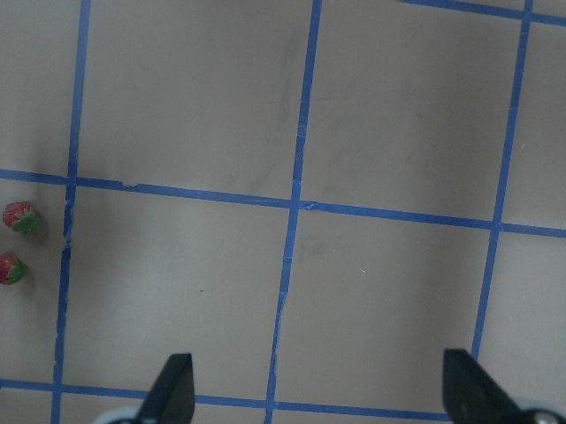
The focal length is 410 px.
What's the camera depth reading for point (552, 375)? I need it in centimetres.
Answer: 49.3 centimetres
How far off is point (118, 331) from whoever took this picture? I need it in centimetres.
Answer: 45.7 centimetres
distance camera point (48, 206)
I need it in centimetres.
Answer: 44.2 centimetres
